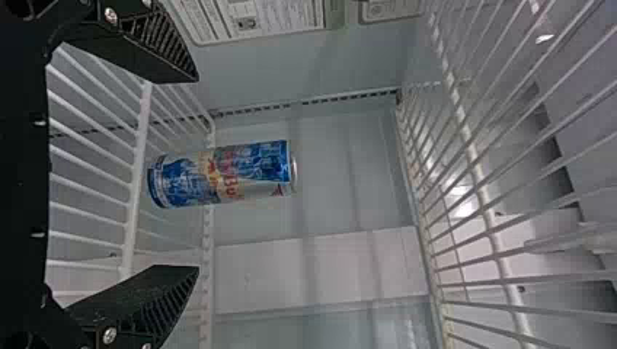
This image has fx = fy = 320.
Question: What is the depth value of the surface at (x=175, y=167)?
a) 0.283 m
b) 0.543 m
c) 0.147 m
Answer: a

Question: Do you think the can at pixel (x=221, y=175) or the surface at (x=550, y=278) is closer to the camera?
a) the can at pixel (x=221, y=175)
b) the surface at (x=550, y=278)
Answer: b

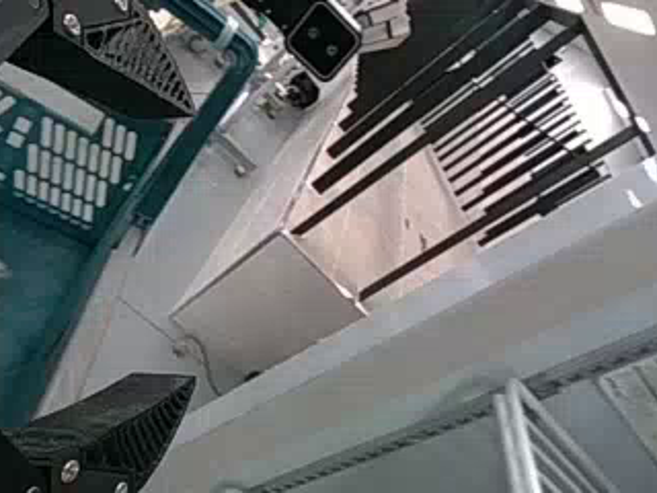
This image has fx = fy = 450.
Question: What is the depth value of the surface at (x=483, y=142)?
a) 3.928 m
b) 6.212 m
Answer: a

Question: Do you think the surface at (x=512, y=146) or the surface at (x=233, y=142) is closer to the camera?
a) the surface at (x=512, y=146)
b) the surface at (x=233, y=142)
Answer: b

